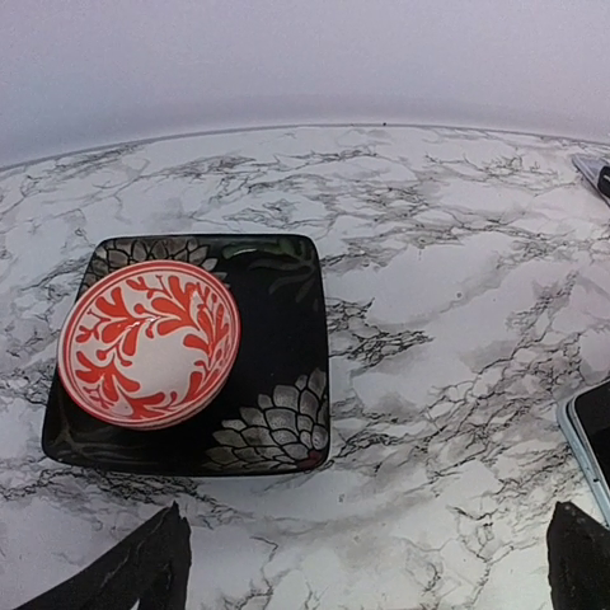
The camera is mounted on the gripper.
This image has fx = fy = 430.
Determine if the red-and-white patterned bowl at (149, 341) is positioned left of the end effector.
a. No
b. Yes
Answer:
b.
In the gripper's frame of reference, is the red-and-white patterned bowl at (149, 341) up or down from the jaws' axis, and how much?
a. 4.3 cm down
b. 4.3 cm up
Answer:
a.
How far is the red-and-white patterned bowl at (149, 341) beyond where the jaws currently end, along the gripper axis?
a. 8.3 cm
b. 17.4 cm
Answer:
b.
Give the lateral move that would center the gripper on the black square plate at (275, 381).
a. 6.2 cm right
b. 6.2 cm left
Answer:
b.
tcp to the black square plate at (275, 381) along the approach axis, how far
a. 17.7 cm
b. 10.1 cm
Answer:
a.
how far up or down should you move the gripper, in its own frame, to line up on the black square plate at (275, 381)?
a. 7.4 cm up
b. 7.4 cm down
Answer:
b.
